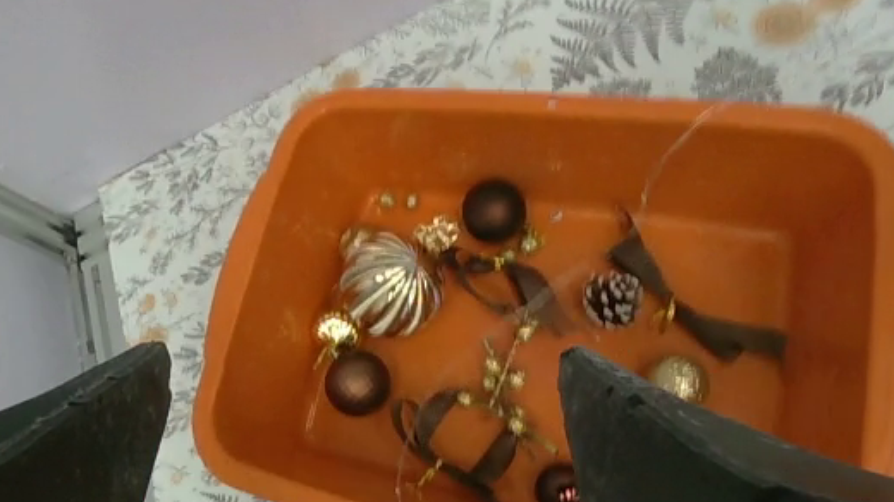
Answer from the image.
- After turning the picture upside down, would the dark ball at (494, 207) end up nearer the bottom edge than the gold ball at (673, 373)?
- yes
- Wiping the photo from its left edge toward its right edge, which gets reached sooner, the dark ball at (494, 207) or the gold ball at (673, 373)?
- the dark ball
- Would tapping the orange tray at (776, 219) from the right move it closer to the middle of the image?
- yes
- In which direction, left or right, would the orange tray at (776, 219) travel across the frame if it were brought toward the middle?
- left
